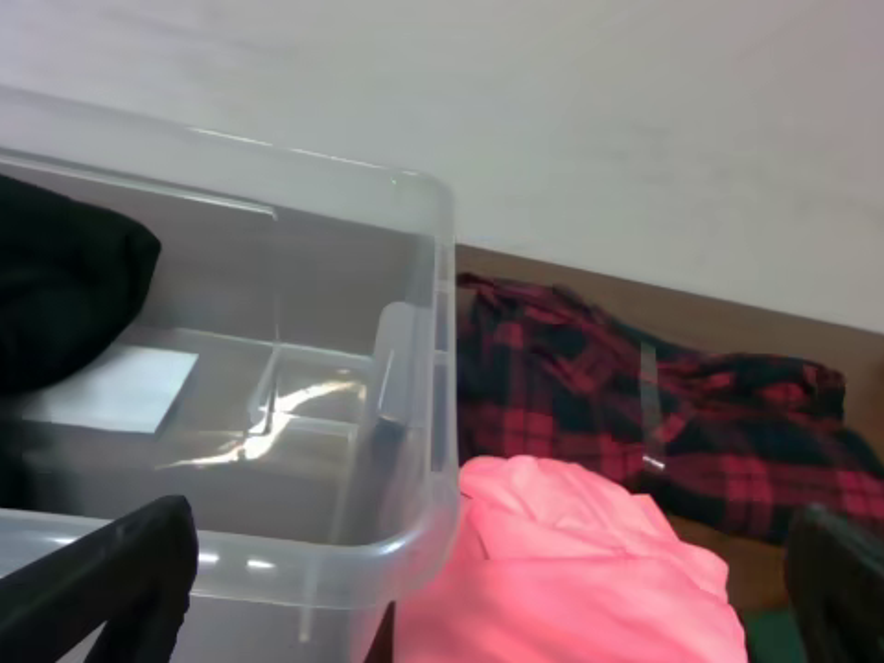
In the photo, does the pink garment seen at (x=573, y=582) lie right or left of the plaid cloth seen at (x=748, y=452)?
Left.

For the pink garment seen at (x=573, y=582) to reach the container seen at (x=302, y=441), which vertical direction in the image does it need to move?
Up.

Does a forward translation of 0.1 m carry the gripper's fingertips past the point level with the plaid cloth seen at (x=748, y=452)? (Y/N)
N.

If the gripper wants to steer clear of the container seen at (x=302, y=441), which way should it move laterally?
Right.

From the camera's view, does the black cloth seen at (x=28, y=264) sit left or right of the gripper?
Left.

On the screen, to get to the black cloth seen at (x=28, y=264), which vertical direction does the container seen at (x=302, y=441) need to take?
Up.

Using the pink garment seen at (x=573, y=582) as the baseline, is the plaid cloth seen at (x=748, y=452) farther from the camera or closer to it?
Farther.

